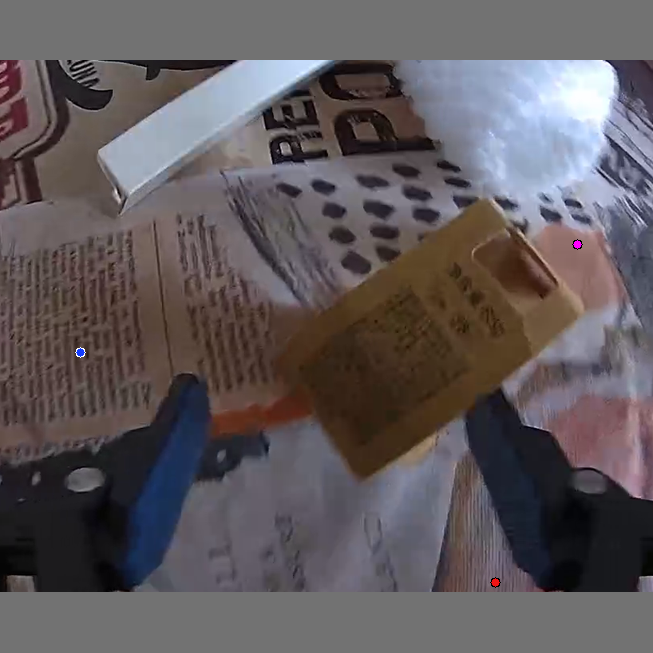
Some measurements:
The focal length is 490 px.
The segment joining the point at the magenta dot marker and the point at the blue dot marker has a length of 7 inches.
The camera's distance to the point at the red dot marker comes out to 5 inches.
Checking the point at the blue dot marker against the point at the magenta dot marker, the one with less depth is the point at the blue dot marker.
